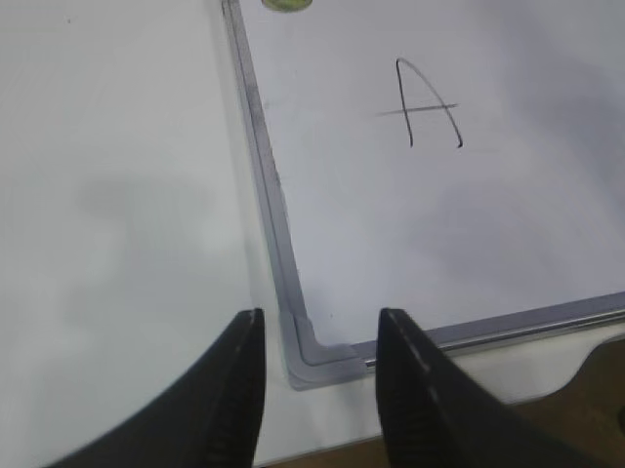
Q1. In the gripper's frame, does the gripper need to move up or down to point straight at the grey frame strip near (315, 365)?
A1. down

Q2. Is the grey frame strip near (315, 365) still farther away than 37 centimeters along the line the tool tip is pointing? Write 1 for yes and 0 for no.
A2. 0

